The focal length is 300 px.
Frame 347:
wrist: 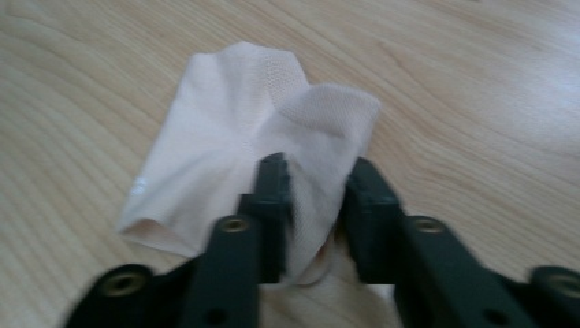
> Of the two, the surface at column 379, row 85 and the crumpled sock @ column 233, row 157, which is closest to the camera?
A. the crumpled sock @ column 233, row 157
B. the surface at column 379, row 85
A. the crumpled sock @ column 233, row 157
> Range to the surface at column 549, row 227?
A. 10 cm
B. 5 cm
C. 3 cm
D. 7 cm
A. 10 cm
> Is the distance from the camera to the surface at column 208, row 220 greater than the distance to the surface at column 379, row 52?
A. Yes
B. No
B. No
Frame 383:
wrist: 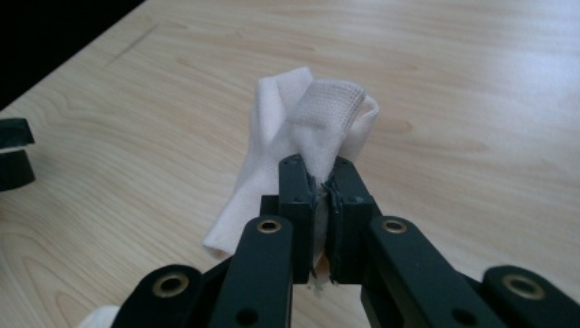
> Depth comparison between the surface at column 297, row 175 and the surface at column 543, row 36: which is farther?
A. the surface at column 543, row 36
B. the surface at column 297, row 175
A. the surface at column 543, row 36
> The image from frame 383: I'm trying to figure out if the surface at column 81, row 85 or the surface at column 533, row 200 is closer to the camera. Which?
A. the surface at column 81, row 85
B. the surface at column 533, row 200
B. the surface at column 533, row 200
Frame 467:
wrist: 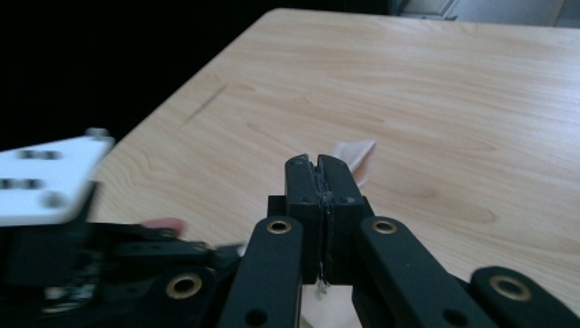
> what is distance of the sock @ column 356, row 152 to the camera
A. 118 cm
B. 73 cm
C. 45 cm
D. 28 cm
D. 28 cm
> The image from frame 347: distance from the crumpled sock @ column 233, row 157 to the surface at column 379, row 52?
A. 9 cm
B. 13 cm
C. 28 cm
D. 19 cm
A. 9 cm
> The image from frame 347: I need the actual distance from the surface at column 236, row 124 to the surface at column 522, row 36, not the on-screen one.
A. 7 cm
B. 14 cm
B. 14 cm
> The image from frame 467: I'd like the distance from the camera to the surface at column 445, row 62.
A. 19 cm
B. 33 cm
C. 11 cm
B. 33 cm
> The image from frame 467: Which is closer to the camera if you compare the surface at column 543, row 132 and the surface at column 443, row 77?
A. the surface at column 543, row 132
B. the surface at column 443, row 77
A. the surface at column 543, row 132
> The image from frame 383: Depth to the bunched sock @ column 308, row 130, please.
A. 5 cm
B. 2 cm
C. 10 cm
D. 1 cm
C. 10 cm
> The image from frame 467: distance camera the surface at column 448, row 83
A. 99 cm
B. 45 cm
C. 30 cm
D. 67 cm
C. 30 cm
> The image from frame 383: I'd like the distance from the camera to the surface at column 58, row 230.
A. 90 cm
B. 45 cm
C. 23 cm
C. 23 cm
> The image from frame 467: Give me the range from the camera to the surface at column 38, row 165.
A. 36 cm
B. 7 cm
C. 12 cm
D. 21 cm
C. 12 cm
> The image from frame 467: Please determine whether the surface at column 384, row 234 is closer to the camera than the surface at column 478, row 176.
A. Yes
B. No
A. Yes
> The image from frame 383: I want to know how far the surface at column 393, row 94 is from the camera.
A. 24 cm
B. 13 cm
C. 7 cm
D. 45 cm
A. 24 cm
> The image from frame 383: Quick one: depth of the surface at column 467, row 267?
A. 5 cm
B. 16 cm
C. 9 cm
B. 16 cm
